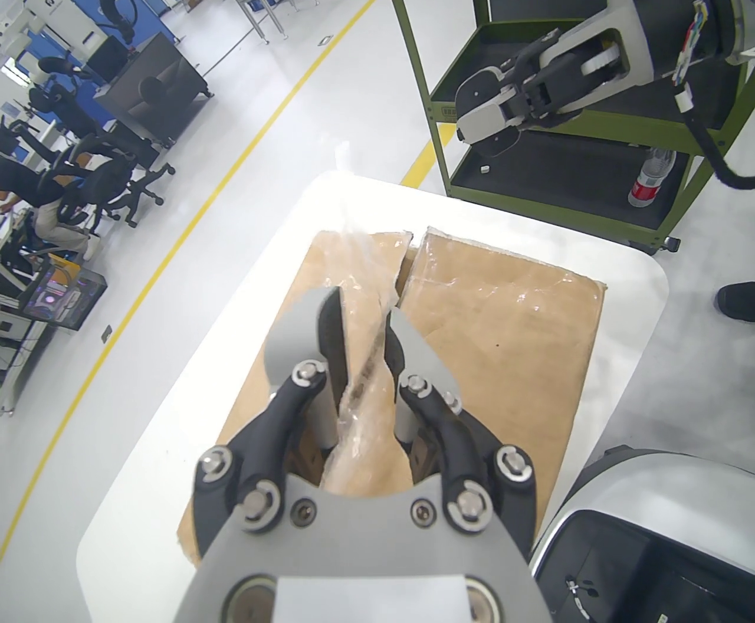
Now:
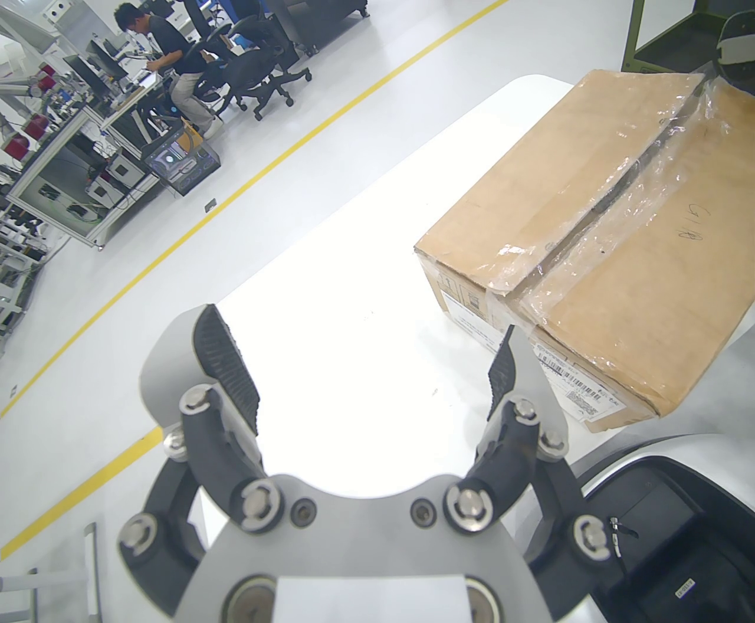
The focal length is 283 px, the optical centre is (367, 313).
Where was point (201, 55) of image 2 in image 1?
[55, 181]
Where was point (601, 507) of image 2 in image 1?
[555, 571]
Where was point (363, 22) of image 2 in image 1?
[211, 101]
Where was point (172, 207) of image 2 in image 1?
[70, 346]
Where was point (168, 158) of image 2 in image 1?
[49, 298]
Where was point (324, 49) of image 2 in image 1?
[180, 138]
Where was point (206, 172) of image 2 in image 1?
[94, 297]
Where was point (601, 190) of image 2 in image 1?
hidden
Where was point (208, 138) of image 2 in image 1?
[88, 259]
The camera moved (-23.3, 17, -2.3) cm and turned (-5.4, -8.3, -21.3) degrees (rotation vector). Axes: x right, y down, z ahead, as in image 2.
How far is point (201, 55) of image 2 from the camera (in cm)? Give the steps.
Match in image 1: (55, 181)
Lens distortion: too large to triangulate
Depth: about 238.1 cm
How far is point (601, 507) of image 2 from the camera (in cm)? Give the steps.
Match in image 1: (555, 571)
Lens distortion: too large to triangulate
Depth: about 51.4 cm
